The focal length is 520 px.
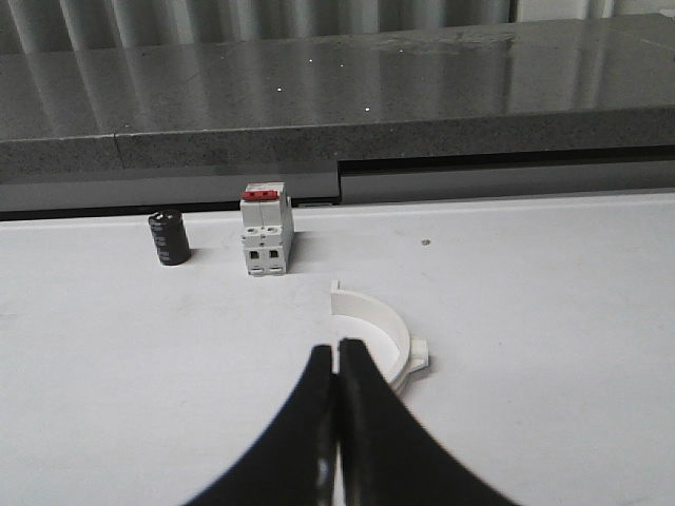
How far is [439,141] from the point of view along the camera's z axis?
52.7cm

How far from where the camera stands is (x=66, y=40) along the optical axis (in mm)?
1148

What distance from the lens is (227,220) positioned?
0.56 meters

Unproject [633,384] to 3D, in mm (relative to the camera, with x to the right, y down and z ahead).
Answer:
(189, 91, 331)

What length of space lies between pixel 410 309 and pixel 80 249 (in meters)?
0.34

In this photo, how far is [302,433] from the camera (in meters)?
0.08

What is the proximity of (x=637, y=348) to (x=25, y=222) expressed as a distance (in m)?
0.61

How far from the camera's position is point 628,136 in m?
0.52

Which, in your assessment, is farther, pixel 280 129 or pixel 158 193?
pixel 158 193

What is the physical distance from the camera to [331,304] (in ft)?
1.34

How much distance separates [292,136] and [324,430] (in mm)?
474

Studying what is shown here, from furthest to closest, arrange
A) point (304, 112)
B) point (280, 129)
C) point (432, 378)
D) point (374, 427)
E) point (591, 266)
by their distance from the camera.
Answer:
1. point (304, 112)
2. point (280, 129)
3. point (591, 266)
4. point (432, 378)
5. point (374, 427)

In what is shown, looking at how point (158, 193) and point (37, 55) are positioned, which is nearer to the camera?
point (158, 193)

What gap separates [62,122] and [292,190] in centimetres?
27.3

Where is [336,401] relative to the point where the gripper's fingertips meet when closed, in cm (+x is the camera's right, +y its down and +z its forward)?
(-0.2, -0.4, -2.4)

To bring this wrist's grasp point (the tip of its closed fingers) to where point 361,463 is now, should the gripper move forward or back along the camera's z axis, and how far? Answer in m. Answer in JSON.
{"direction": "back", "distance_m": 0.047}

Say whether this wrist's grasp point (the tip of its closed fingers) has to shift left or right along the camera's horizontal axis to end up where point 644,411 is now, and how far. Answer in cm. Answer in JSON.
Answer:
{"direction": "right", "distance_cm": 18.2}

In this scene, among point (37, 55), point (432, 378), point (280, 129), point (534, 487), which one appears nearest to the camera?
point (534, 487)

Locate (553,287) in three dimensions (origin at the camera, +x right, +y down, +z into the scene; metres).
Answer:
(0.178, 0.038, 0.424)

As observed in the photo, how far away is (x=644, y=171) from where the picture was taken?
0.55m

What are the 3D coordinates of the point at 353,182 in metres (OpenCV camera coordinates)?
(0.022, -0.064, 0.570)

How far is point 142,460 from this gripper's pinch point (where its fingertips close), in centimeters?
24.2

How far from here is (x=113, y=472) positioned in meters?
0.30

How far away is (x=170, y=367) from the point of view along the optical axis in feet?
1.23

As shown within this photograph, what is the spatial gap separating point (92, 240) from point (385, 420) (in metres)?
0.53

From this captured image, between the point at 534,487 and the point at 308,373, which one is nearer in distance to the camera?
the point at 308,373

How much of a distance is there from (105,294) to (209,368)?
0.487 feet
